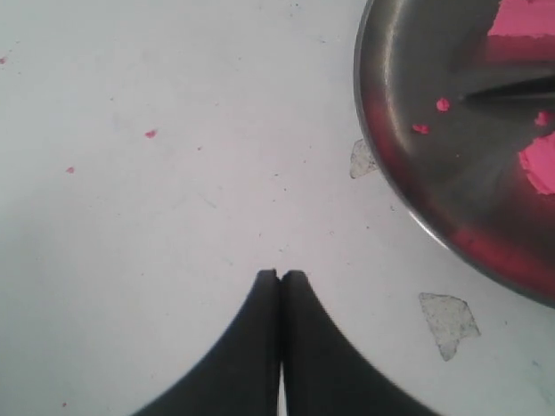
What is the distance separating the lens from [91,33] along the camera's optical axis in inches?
12.78

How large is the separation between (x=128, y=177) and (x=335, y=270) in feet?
0.479

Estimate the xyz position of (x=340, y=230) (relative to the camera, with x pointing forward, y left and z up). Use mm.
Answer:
(239, -34, -12)

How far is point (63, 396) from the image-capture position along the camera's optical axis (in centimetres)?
25.9

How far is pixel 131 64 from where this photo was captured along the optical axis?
307 mm

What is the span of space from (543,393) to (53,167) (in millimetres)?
309

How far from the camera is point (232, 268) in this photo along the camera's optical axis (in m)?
0.250

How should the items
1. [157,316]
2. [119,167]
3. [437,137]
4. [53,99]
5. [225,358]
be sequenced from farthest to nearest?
[53,99], [119,167], [157,316], [437,137], [225,358]

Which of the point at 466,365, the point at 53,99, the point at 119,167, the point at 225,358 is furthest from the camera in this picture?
the point at 53,99

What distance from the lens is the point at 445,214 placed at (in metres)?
0.219

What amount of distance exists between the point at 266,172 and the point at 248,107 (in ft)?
0.151

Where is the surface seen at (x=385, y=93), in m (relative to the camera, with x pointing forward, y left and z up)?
(0.244, -0.060, 0.065)

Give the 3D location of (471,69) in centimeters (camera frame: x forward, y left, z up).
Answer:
(23.8, -10.6, 7.5)

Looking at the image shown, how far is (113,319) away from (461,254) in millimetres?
194

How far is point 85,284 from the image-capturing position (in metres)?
0.273

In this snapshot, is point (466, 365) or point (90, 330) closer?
point (466, 365)

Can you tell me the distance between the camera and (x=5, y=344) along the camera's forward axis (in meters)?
0.278

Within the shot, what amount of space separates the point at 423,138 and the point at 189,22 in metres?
0.181

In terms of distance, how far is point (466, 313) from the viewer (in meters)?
0.214

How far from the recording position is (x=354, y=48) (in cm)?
26.4

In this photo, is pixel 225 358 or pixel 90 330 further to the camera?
pixel 90 330

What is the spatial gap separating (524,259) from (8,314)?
29.7cm

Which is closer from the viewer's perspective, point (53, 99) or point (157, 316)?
point (157, 316)
